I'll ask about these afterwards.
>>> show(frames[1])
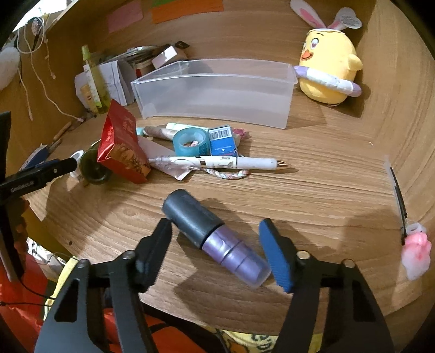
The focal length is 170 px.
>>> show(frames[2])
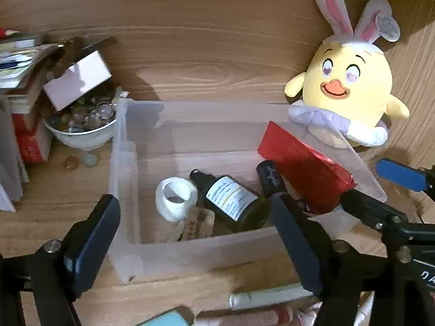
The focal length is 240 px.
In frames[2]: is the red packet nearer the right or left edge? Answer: right
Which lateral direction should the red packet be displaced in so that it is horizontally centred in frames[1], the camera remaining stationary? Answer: right
